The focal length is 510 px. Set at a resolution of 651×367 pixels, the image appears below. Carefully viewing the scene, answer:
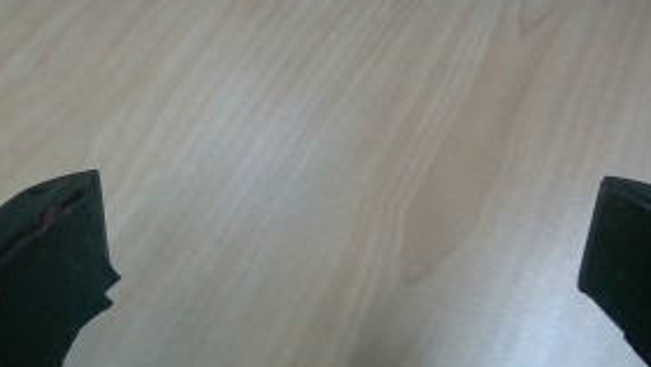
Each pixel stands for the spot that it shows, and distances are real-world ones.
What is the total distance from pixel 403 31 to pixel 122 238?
146mm

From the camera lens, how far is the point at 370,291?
0.548 ft

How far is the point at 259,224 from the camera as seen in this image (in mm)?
178

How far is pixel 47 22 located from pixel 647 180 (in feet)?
0.850

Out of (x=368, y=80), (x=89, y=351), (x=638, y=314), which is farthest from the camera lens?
(x=368, y=80)

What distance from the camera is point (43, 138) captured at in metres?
0.194

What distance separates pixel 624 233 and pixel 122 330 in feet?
0.464

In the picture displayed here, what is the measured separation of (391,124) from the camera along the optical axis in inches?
7.86

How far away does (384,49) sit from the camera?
219mm

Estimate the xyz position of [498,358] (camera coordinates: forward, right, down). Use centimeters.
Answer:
(15.8, 5.3, 5.4)

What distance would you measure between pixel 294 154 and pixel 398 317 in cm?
7.1

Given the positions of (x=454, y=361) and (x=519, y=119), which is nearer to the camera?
(x=454, y=361)

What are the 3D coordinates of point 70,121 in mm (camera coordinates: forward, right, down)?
(198, -103, -25)

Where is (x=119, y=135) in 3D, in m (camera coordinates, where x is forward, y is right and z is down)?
(0.195, -0.081, -0.019)

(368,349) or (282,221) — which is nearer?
(368,349)

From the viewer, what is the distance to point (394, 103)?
8.06 inches

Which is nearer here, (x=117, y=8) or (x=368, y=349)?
(x=368, y=349)

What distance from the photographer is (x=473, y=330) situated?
162 millimetres

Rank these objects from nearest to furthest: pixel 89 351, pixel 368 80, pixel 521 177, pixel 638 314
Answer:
pixel 638 314
pixel 89 351
pixel 521 177
pixel 368 80

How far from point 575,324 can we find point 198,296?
121mm

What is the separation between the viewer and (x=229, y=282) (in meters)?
0.167

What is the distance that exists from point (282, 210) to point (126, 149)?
0.219 feet

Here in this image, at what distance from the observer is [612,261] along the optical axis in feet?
0.285
